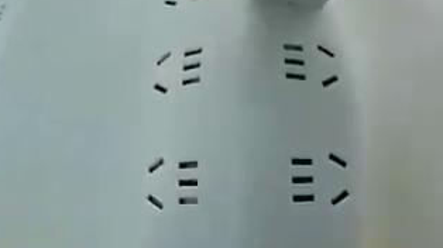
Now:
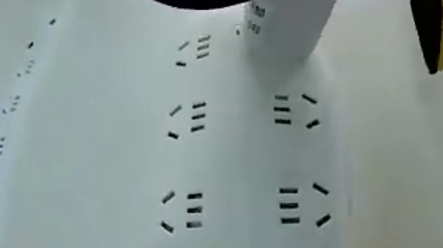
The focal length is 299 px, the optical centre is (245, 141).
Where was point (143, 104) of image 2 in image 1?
[124, 50]
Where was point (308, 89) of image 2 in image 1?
[324, 40]
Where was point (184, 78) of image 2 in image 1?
[174, 19]
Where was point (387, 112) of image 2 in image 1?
[405, 71]
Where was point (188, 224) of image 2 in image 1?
[181, 200]
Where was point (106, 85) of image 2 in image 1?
[83, 28]
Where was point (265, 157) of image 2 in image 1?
[275, 119]
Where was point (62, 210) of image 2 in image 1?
[36, 176]
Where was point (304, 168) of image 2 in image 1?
[318, 134]
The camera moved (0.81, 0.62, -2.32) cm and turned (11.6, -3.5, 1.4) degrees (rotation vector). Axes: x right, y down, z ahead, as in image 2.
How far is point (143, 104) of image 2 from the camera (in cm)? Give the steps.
Same point in image 1: (124, 50)
Lens distortion: too large to triangulate
Depth by eye: about 17.9 cm
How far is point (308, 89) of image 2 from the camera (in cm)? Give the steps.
Same point in image 1: (324, 40)
Lens distortion: too large to triangulate
Depth by eye: about 13.9 cm
